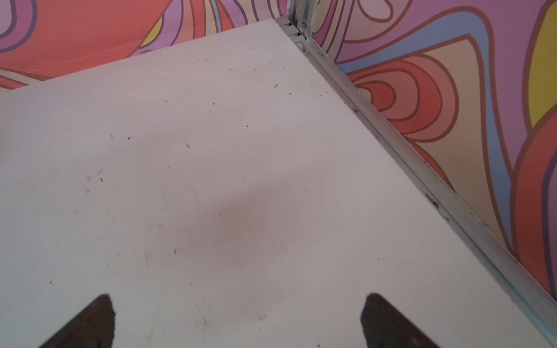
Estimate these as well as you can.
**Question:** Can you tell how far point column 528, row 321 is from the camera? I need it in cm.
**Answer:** about 24.4 cm

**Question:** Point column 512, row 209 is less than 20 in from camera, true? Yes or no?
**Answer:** yes

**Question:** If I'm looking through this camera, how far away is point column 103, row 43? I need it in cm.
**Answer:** about 33.6 cm

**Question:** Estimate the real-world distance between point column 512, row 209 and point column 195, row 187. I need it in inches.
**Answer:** about 13.0 in

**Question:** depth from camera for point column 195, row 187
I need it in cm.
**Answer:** about 26.1 cm

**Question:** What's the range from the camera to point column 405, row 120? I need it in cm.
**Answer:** about 37.7 cm

